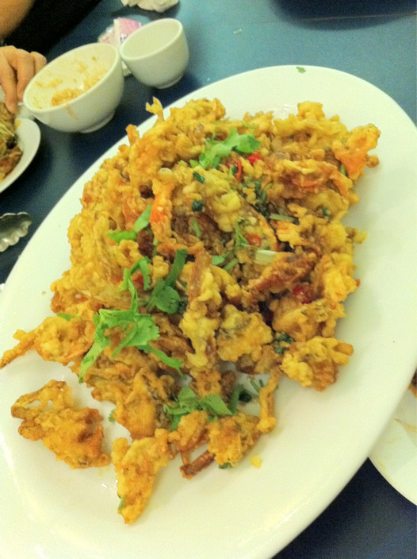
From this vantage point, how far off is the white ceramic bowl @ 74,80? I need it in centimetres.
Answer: 62.5 centimetres
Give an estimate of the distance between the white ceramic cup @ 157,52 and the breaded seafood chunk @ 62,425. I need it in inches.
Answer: 14.5 inches
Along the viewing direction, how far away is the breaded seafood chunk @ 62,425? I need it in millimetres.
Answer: 393 millimetres
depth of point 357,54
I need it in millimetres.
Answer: 545 millimetres
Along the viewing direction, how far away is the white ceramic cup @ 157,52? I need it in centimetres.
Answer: 56.1 centimetres
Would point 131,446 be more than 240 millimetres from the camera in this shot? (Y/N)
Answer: Y
